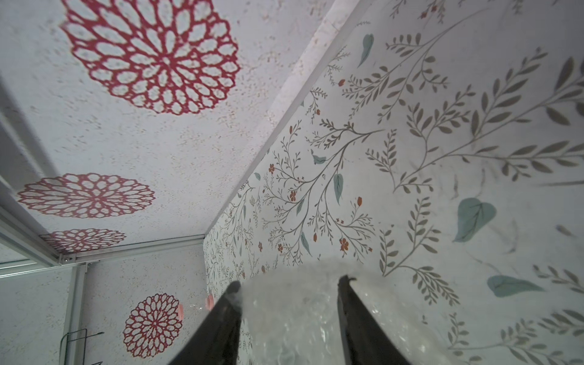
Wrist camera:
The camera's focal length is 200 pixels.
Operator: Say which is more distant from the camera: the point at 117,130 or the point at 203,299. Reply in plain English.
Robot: Farther: the point at 203,299
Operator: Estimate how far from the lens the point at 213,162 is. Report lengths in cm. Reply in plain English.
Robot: Around 45.0 centimetres.
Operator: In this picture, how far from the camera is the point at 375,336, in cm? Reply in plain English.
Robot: I'd say 6.4 centimetres.
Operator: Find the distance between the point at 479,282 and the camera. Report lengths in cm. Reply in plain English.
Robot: Estimated at 13.5 centimetres.
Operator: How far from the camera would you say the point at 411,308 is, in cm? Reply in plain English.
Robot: I'd say 17.0 centimetres.
